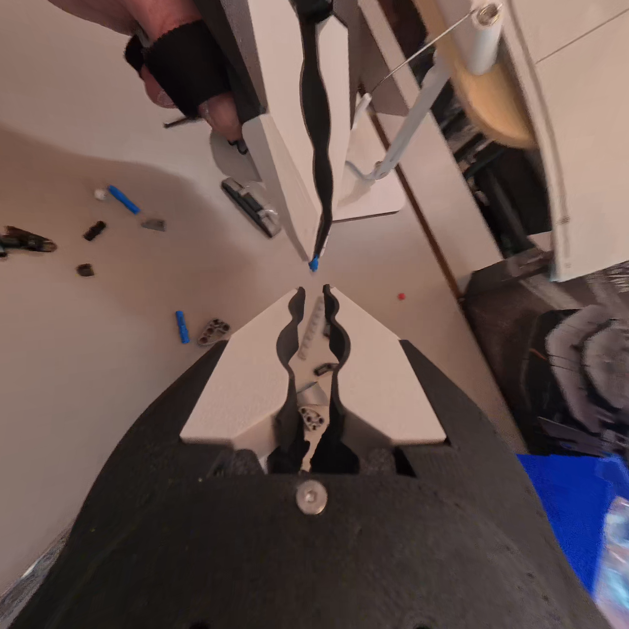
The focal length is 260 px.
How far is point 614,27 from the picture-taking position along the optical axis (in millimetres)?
137

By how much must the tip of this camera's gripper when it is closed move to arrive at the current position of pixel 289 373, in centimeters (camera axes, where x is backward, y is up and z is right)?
(7.2, -3.3, -0.8)

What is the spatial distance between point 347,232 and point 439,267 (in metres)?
0.152

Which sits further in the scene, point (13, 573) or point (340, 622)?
point (13, 573)

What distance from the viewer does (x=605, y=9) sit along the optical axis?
13.6 cm

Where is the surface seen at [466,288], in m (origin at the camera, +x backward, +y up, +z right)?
(-0.382, 0.038, 0.221)

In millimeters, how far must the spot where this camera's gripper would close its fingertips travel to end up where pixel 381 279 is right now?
175

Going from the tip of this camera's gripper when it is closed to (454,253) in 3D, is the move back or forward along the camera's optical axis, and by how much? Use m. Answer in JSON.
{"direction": "forward", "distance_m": 0.242}

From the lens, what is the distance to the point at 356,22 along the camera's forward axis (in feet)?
0.416

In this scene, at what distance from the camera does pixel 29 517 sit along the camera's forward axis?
0.455 ft

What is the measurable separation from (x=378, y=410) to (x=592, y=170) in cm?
20.5

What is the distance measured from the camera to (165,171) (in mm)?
221

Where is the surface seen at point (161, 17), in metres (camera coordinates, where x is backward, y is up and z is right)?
(-0.092, 0.104, -0.054)

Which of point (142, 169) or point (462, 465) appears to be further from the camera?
point (142, 169)

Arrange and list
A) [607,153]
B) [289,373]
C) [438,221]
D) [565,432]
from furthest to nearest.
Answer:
[438,221]
[565,432]
[607,153]
[289,373]

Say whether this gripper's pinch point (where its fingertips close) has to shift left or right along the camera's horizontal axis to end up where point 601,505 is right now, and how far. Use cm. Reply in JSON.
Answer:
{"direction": "right", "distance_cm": 23.0}

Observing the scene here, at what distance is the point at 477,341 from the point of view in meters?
0.367

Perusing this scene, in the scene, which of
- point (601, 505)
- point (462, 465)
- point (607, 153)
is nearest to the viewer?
point (462, 465)

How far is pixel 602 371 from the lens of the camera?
269 mm

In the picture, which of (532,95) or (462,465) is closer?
(462,465)

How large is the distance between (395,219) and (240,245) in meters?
0.218

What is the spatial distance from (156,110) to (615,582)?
0.506 m

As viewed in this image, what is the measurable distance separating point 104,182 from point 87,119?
54 millimetres

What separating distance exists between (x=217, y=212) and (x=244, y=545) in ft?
0.788

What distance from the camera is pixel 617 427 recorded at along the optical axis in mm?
271

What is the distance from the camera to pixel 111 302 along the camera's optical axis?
0.180 m

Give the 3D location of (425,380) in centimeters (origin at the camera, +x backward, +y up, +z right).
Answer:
(-7.9, -2.0, 3.3)
